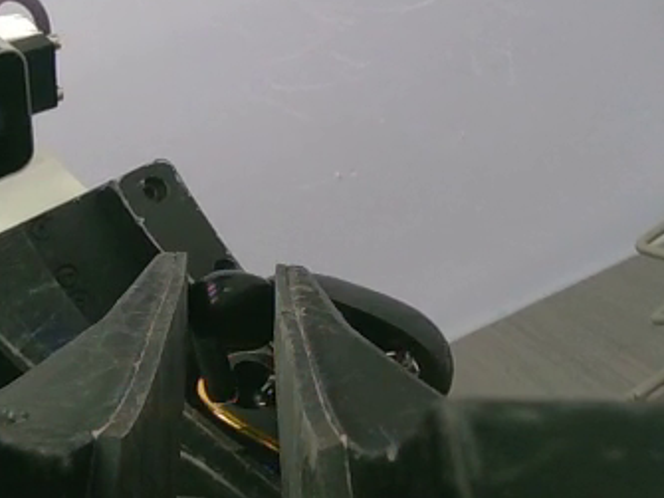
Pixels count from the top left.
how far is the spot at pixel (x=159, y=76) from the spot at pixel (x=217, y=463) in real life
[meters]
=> Just about 0.539 meters.
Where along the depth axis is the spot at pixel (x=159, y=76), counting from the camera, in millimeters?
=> Looks like 651 millimeters.
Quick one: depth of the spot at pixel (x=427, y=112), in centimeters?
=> Looks like 74.7 centimeters.
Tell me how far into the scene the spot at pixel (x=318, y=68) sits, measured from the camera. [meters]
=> It's roughly 0.698 meters from the lens.
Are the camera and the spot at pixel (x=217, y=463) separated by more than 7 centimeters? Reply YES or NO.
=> YES
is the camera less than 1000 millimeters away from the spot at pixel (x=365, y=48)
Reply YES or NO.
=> YES
